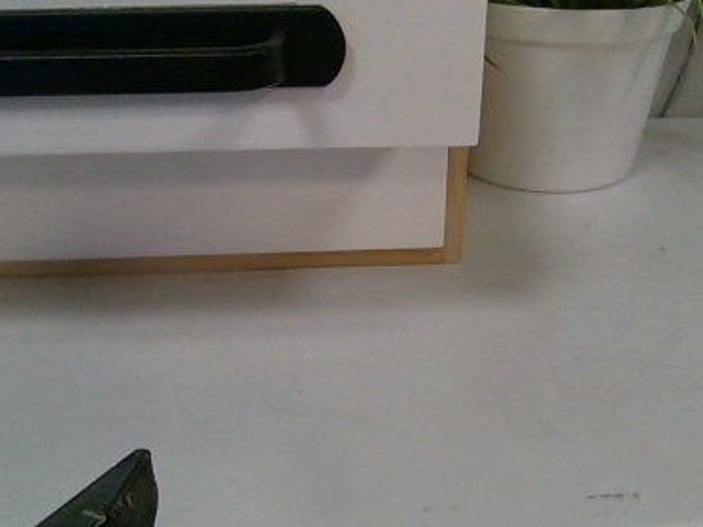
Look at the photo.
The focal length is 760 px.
I want to know how far point (174, 422) is from the camera.
A) 33.7 centimeters
B) 19.5 centimeters
C) 58.2 centimeters
A

camera to point (148, 507) distance pls
A) 17.2 centimeters
B) 9.9 centimeters
B

I'm trying to figure out if point (223, 99) or point (554, 248) is closer to the camera. Which?
A) point (223, 99)
B) point (554, 248)
A

